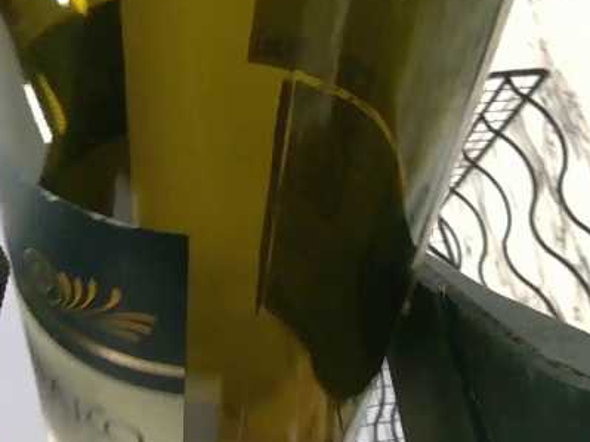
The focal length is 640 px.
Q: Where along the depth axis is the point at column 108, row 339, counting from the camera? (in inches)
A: 3
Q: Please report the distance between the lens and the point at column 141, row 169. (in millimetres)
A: 68
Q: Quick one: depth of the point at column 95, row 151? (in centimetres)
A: 7
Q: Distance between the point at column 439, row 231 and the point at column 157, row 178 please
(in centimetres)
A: 55
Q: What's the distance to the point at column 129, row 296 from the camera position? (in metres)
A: 0.08
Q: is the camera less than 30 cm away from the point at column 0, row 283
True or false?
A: true
